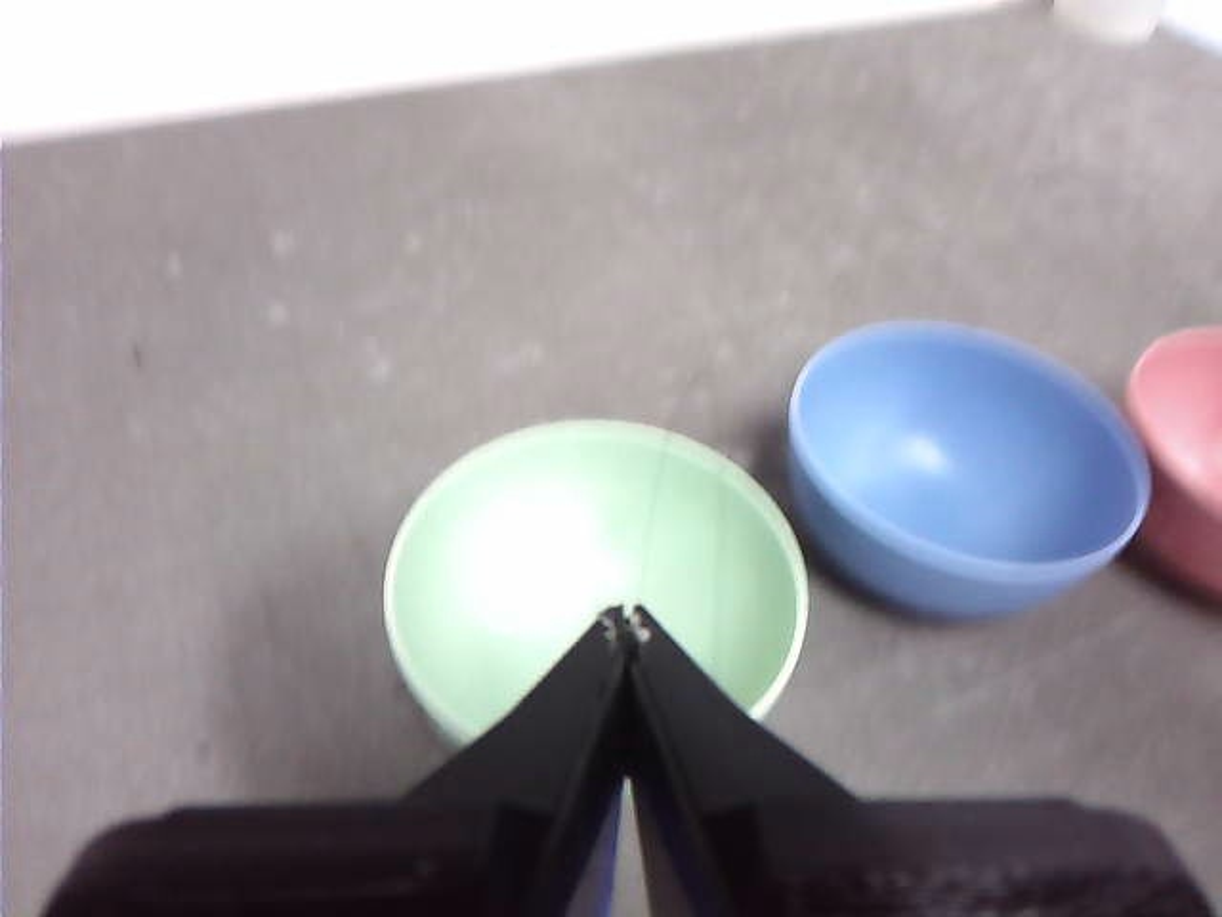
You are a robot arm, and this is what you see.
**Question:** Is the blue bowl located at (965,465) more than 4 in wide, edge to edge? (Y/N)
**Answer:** Y.

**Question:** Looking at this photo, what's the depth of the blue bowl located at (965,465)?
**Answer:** 440 mm.

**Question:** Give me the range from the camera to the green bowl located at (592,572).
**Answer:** 383 mm.

